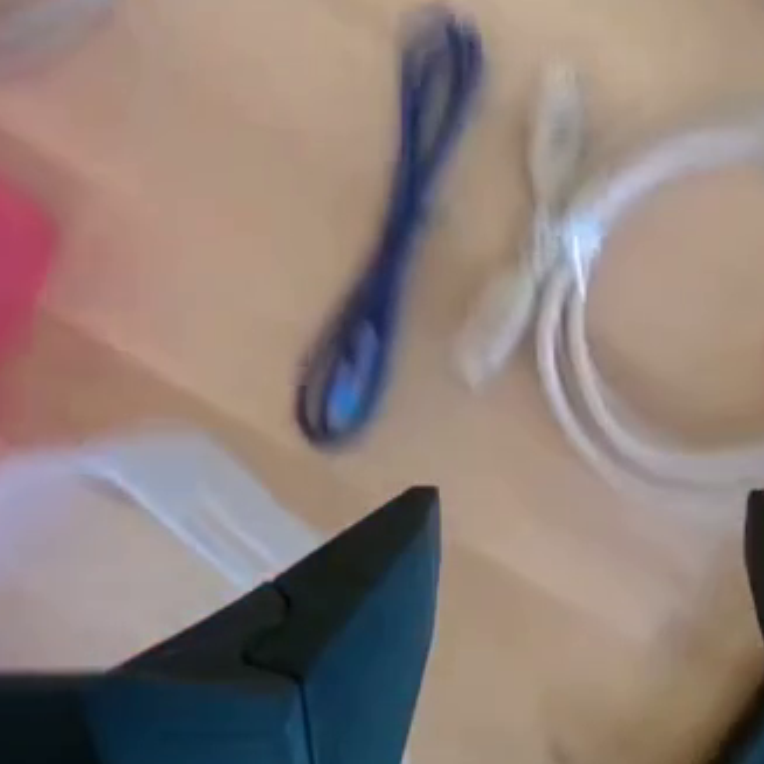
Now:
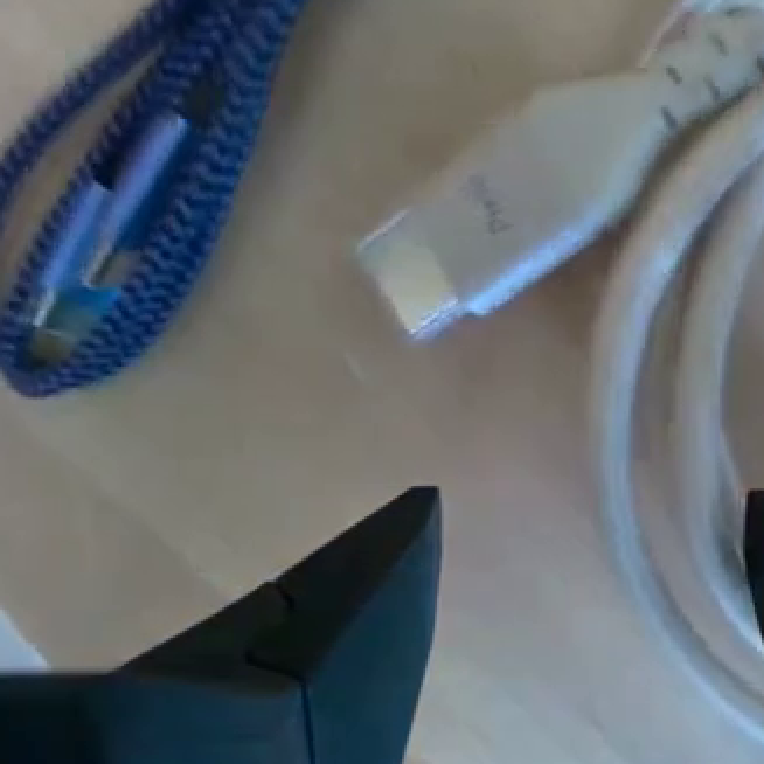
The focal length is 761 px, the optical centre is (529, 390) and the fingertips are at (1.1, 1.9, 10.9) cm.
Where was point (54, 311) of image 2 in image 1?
[336, 414]
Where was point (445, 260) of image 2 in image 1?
[475, 353]
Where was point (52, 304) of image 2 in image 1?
[335, 412]
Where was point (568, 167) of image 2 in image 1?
[510, 299]
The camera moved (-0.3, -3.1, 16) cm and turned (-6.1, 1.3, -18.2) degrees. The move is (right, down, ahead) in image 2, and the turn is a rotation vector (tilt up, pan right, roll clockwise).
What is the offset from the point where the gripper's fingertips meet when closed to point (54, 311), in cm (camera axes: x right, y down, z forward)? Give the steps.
Same point in image 1: (336, 414)
Lens distortion: small
Without the rotation = (336, 414) rotated by (6.1, -1.3, 18.2) degrees = (332, 269)
Shift in x = 332 - 54 = 278 px
Pixels from centre = 332 - 529 = -197 px
Depth = (focal length * move right - pixels from centre * move ahead) / shift = (761 * (-0.3) - (-197) * 16) / 278 = (-228.3 - (-3152)) / 278 = 2923.7 / 278 = 10.5 cm
Right of the camera = (x - centre x) * depth / focal length = (54 - 529) * 10.5 / 761 = -6.6 cm
Down from the camera = (y - centre y) * depth / focal length = (311 - 390) * 10.5 / 761 = -1.1 cm
Offset = (right, down, depth) - fingertips = (-6.6, -1.1, 10.5) - (1.1, 1.9, 10.9) = (-7.7, -3.0, -0.4) cm
Between the fingers? no
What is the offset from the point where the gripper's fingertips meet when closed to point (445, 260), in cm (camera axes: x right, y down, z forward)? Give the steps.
Same point in image 1: (475, 353)
Lens distortion: small, but the shift is too small to rely on once the turn is undone
Depth by eye ~ 10.3 cm
Right of the camera = (x - centre x) * depth / focal length = (445 - 529) * 10.3 / 761 = -1.1 cm
Down from the camera = (y - centre y) * depth / focal length = (260 - 390) * 10.3 / 761 = -1.8 cm
Offset = (right, down, depth) - fingertips = (-1.1, -1.8, 10.3) - (1.1, 1.9, 10.9) = (-2.2, -3.7, -0.6) cm
Between the fingers? no
